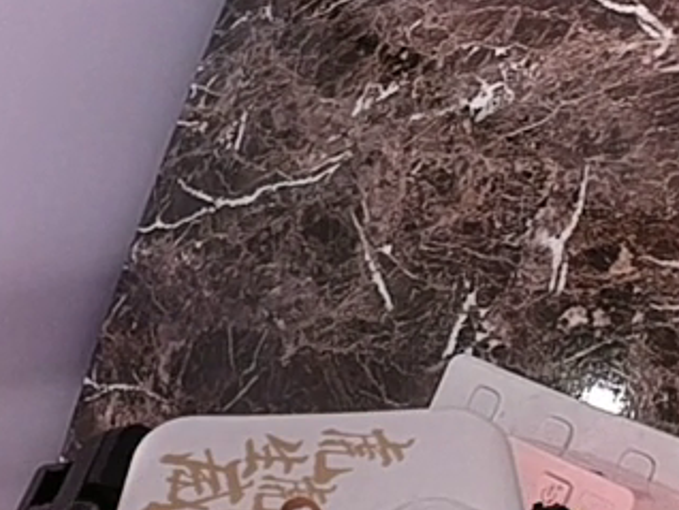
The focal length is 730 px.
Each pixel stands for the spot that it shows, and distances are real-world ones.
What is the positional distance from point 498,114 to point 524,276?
0.357ft

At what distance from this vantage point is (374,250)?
18.45 inches

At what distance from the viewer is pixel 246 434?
10.3 cm

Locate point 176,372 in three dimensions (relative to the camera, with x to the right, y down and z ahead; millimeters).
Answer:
(-131, 96, 578)

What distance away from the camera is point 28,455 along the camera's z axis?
702 mm

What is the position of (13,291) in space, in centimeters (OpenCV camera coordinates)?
(-32.4, 4.1, 68.4)

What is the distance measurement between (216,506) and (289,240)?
443 millimetres

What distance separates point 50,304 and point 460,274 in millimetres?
472

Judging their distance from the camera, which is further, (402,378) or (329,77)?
(329,77)

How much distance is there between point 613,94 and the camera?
374 millimetres

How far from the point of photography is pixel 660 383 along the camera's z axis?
0.306 metres

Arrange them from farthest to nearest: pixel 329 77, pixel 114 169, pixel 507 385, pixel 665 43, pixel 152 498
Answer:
pixel 114 169 → pixel 329 77 → pixel 665 43 → pixel 507 385 → pixel 152 498

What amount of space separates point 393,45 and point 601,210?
232mm

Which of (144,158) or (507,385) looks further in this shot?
(144,158)

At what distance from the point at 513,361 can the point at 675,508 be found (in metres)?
0.131

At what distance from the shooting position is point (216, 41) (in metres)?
0.746

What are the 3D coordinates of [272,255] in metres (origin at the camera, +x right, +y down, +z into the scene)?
(-0.050, 0.000, 0.543)

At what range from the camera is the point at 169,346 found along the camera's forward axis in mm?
599

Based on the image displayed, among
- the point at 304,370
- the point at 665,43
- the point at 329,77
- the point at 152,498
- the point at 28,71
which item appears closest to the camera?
the point at 152,498

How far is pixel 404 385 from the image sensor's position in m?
0.412

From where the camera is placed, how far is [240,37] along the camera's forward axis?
708 millimetres

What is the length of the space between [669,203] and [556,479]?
0.165 metres

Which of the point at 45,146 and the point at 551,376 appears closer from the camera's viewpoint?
the point at 551,376
